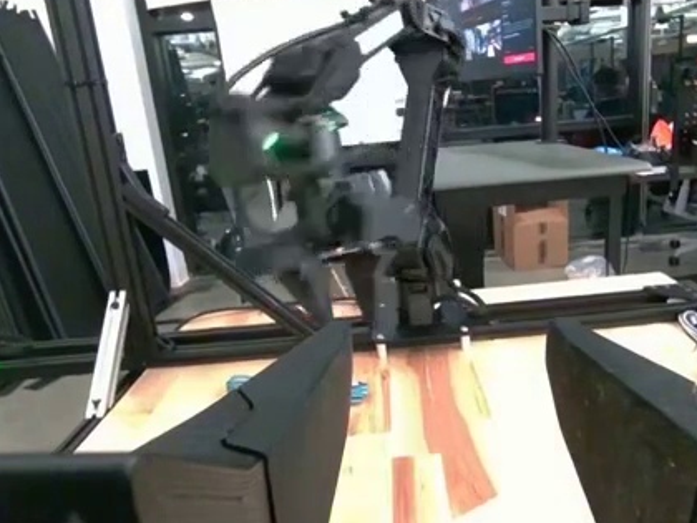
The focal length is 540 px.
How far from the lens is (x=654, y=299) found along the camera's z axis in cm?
71.2

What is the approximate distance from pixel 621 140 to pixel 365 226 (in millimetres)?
3551

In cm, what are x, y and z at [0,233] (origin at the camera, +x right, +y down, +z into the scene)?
(-154.3, -12.8, 254.7)

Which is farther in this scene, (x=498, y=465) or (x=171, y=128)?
(x=171, y=128)

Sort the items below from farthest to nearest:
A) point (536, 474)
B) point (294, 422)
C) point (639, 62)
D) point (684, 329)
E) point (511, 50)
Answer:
point (639, 62), point (511, 50), point (684, 329), point (536, 474), point (294, 422)

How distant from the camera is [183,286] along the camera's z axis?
3.474 metres

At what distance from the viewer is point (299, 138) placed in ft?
1.479

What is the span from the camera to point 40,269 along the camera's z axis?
2665 mm

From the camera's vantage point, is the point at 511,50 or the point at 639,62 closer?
the point at 511,50

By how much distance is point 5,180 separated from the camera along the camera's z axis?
2558 mm

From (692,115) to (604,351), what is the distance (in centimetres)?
246.2

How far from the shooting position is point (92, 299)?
9.736ft

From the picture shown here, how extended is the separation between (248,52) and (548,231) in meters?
2.189

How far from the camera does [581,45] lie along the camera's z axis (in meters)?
3.340

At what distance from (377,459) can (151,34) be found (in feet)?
12.122

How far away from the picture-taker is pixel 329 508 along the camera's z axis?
0.289 ft

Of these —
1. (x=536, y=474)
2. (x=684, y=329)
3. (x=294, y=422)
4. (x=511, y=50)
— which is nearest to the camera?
(x=294, y=422)

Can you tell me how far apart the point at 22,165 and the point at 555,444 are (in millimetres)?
2855

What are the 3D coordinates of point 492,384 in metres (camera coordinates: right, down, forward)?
(0.163, 0.138, 0.593)

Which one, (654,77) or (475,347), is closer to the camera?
(475,347)

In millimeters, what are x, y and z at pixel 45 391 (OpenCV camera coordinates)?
(-398, 171, 756)

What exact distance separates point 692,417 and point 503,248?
3560mm

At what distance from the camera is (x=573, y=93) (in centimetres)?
335.9
